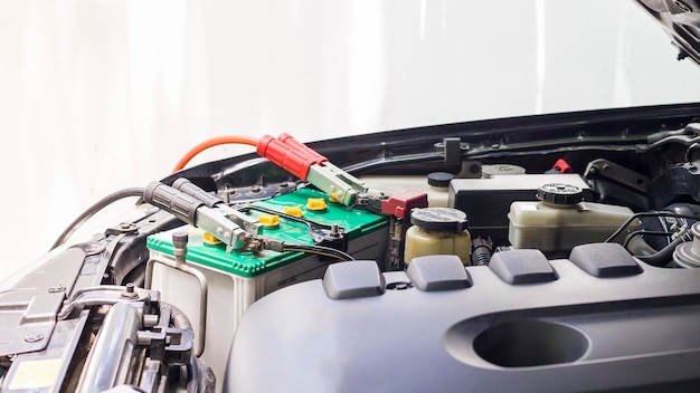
The physical length of the car battery at (259, 267) comes to roughly 260 millimetres.
The width of the black cable at (95, 211) is 11 millimetres.
The object referred to as the brake fluid reservoir at (563, 220) is roughly 144 millimetres long.
The 3D distance between the brake fluid reservoir at (563, 220) and the fluid reservoir cap at (440, 219) comes to 151 millimetres.
The nearer to the camera, of the red cable at (215, 143) and the brake fluid reservoir at (563, 220), is the brake fluid reservoir.
The real-world width of the red cable at (215, 143) is close to 10 millimetres.
The distance between the camera and the black cable at (95, 211) comes out to 1178 millimetres.
